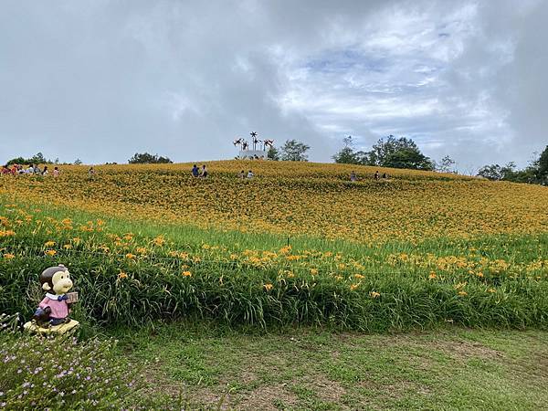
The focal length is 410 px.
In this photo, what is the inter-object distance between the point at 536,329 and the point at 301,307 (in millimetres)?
2850

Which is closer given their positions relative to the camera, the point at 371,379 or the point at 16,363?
the point at 16,363

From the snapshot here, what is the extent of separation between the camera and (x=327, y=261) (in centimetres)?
552

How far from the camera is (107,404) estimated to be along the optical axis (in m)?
1.88

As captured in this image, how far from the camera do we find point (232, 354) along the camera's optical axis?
11.8 ft

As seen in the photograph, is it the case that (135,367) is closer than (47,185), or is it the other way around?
(135,367)

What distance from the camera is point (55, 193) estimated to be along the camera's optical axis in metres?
13.5

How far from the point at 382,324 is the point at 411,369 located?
90 centimetres

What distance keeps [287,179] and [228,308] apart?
16954 mm

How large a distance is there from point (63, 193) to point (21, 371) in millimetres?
13397

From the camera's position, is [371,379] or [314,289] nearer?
[371,379]

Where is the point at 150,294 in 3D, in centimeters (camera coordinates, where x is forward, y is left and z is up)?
(410, 125, -90)

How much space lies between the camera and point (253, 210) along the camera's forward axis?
1370 cm

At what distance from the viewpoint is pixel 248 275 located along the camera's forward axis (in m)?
4.52

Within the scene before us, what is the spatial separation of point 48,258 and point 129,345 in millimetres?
1435

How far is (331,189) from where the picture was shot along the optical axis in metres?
19.6

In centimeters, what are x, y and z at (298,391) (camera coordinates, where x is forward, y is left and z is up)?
(304, -18, -139)

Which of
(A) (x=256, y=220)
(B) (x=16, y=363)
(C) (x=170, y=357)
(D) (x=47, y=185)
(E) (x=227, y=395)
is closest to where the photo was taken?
(B) (x=16, y=363)

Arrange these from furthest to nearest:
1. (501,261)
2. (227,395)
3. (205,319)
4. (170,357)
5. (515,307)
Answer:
(501,261) → (515,307) → (205,319) → (170,357) → (227,395)

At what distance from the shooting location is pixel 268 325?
13.7 ft

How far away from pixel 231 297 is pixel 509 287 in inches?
154

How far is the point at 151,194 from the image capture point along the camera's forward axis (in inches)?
603

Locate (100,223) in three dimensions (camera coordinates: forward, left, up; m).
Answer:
(5.69, 2.44, -0.25)
